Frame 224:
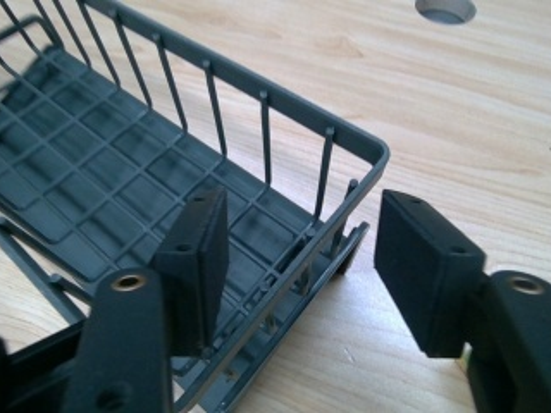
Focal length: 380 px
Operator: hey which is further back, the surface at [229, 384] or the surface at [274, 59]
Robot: The surface at [274, 59] is more distant.
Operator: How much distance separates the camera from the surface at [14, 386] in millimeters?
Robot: Approximately 61 mm.
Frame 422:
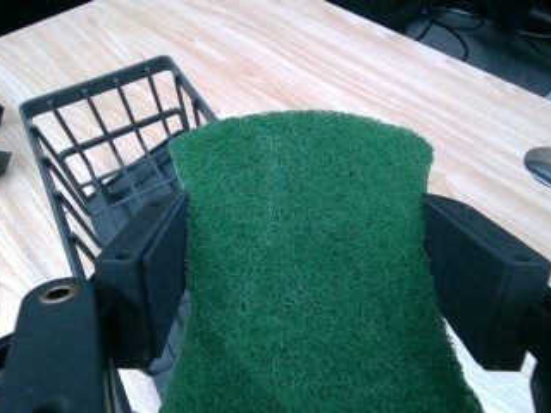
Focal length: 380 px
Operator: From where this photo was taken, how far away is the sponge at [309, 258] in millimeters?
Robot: Maybe 82 mm.
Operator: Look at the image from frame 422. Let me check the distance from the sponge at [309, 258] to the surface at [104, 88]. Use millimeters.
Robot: They're about 198 mm apart.
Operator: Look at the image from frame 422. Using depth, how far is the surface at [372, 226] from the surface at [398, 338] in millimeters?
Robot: It comes to 25 mm.
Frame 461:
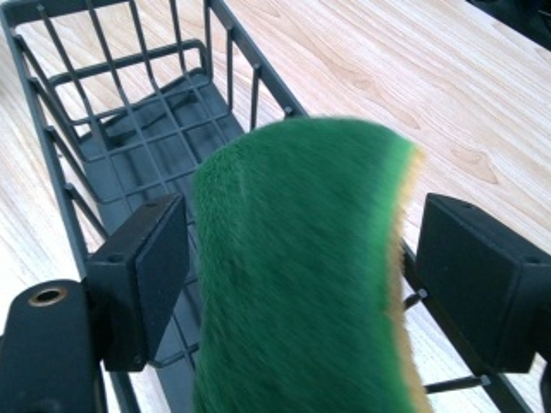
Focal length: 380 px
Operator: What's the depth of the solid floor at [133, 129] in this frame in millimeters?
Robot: 226 mm or so.
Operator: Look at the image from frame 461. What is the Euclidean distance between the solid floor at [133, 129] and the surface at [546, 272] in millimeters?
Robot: Roughly 217 mm.
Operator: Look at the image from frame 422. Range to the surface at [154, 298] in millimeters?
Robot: The surface at [154, 298] sits about 71 mm away.
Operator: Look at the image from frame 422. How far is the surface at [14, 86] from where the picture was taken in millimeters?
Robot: Depth: 386 mm.
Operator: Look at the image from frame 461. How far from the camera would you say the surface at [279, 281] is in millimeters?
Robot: The camera is 78 mm from the surface at [279, 281].
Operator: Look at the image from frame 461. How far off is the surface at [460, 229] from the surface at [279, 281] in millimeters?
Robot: Approximately 40 mm.
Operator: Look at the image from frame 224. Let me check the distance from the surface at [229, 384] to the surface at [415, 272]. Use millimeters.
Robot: Around 110 mm, point to point.
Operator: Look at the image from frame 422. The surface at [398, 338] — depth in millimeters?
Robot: I'd estimate 77 mm.
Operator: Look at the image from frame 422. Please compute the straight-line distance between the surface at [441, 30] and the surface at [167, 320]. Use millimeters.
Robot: Close to 1891 mm.
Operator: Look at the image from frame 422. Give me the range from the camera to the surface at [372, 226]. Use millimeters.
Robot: It's 86 mm away.
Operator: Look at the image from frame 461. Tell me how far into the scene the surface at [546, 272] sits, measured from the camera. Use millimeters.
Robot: Its depth is about 64 mm.
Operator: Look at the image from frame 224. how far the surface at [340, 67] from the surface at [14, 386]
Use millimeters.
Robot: Approximately 272 mm.
